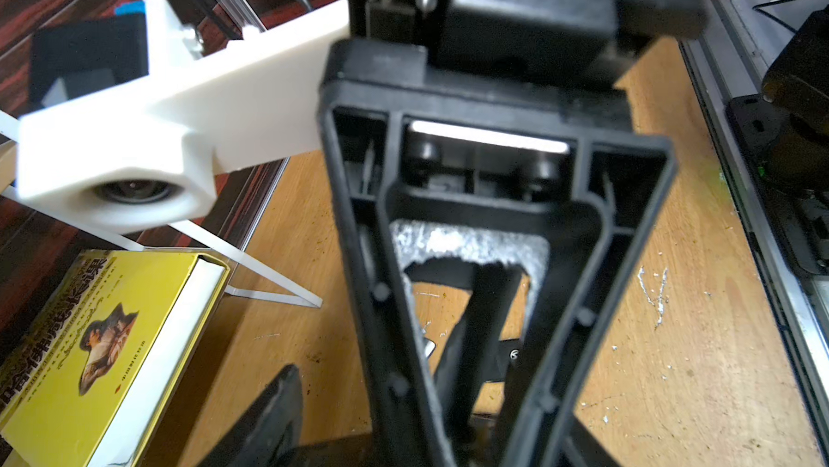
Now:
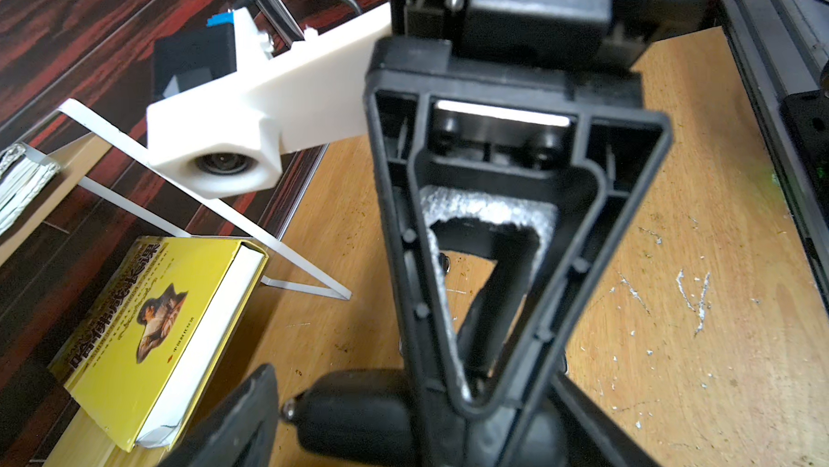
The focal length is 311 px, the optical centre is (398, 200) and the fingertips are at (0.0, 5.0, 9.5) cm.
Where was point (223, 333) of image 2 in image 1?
[180, 354]
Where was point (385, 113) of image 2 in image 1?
[346, 136]
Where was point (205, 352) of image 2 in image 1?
[159, 378]
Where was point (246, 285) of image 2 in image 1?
[206, 301]
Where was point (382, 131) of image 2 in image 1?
[343, 157]
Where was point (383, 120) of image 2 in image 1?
[344, 145]
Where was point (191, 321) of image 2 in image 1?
[143, 345]
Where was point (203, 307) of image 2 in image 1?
[156, 329]
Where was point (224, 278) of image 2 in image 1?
[180, 295]
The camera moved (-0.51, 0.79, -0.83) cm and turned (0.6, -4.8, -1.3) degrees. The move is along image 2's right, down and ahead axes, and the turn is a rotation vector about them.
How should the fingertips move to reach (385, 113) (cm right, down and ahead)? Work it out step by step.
Same point in image 1: (346, 136)
Lens distortion: small
Corrected for the turn = (346, 136) rotated by (-0.6, 4.8, 1.3) degrees = (374, 139)
Disparity in y = 139 - 113 = 26 px
Pixels from centre = 139 - 200 = -61 px
Depth = (focal length × move down - pixels from centre × move ahead) / disparity = (311 × 0.79 - (-61) × (-0.83)) / 26 = (245.69 - 50.63) / 26 = 195.06 / 26 = 7.5 cm
Right of the camera = (x - centre x) × depth / focal length = (385 - 398) × 7.5 / 311 = -0.3 cm
Down from the camera = (y - centre y) × depth / focal length = (113 - 200) × 7.5 / 311 = -2.1 cm
From the fingertips = (right, down, depth) - fingertips = (-0.3, -2.1, 7.5) - (0.0, 5.0, 9.5) = (-0.3, -7.1, -2.0) cm
Between the fingers? no
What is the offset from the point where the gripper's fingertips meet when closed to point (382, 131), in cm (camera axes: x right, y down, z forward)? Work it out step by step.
Same point in image 1: (343, 157)
Lens distortion: small
Corrected for the turn = (343, 157) rotated by (-0.6, 4.8, 1.3) degrees = (371, 160)
Disparity in y = 160 - 131 = 29 px
Pixels from centre = 160 - 200 = -40 px
Depth = (focal length × move down - pixels from centre × move ahead) / disparity = (311 × 0.79 - (-40) × (-0.83)) / 29 = (245.69 - 33.2) / 29 = 212.49 / 29 = 7.3 cm
Right of the camera = (x - centre x) × depth / focal length = (382 - 398) × 7.3 / 311 = -0.4 cm
Down from the camera = (y - centre y) × depth / focal length = (131 - 200) × 7.3 / 311 = -1.6 cm
From the fingertips = (right, down, depth) - fingertips = (-0.4, -1.6, 7.3) - (0.0, 5.0, 9.5) = (-0.4, -6.6, -2.2) cm
Between the fingers? no
